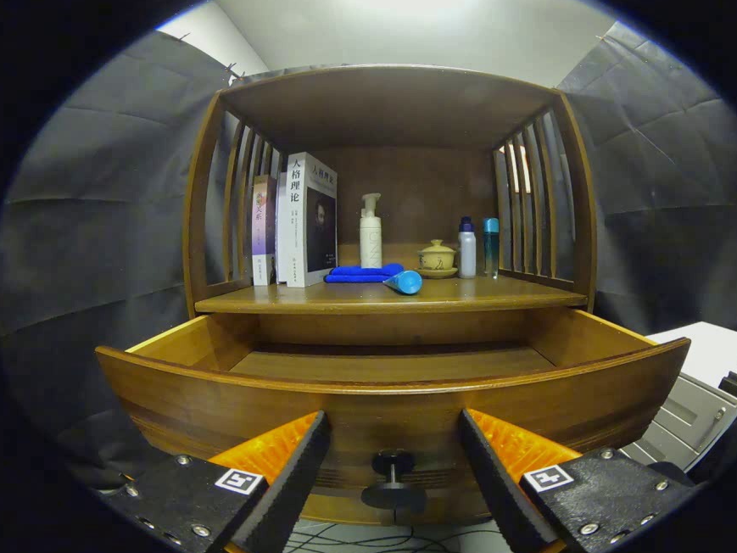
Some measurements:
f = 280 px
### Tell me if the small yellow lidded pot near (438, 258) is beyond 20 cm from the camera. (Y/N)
Y

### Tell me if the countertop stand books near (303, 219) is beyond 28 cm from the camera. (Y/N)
Y

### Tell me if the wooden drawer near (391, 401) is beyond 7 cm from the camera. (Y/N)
Y

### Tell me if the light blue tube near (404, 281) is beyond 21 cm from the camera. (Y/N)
Y

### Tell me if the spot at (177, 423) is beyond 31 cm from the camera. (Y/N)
N

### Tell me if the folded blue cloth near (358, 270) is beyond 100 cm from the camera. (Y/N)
N

